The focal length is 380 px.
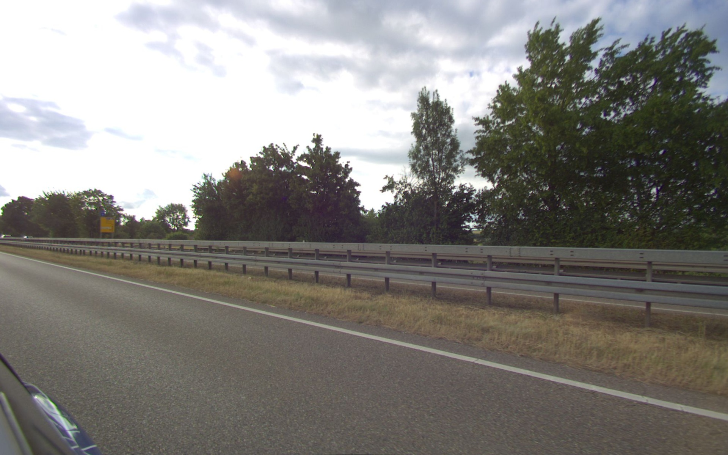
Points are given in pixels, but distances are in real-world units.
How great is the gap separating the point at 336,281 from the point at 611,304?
703 cm

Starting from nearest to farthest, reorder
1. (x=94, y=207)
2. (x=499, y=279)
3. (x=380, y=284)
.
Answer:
(x=499, y=279) → (x=380, y=284) → (x=94, y=207)

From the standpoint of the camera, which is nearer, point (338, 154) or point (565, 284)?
point (565, 284)

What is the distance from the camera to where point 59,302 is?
8223 millimetres

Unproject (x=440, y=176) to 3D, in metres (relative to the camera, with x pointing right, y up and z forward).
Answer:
(4.66, 2.77, 21.46)

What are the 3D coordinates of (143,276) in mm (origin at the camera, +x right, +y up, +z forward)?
(-7232, -1643, 12726)

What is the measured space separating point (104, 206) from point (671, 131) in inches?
3232

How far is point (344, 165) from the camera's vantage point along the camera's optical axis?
91.0ft

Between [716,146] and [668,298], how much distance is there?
12.7 m

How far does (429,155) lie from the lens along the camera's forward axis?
865 inches

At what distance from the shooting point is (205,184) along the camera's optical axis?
4108cm

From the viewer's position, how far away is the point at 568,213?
17855 millimetres

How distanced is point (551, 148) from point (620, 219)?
4.13m

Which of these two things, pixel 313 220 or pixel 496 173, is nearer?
pixel 496 173

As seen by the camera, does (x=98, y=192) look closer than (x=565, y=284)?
No

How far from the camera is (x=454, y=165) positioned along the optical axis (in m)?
22.3

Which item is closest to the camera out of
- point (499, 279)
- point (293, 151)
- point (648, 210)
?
point (499, 279)

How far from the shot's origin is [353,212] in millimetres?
27343

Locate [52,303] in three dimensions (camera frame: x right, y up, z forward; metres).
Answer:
(-6.51, -1.60, 8.04)

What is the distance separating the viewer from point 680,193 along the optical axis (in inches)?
594

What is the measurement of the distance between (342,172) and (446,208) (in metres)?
9.17

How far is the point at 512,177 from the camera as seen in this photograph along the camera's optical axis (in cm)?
2270

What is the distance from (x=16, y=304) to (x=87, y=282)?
375cm
